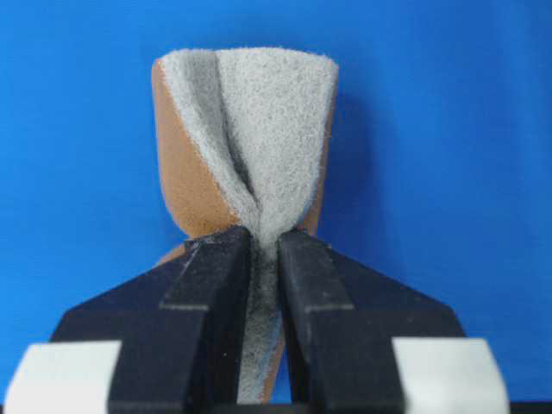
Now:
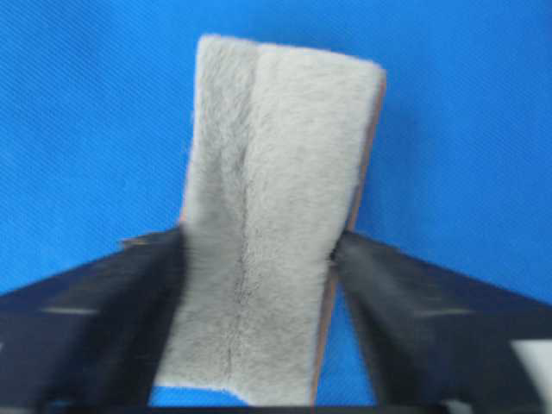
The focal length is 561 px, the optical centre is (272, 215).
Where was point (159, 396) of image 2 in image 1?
out of view
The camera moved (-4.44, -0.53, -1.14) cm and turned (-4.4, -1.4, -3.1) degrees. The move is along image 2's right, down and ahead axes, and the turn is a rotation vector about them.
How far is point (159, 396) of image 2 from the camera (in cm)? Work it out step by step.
Same point in image 1: out of view, so can't triangulate
Depth ≈ 18.8 cm
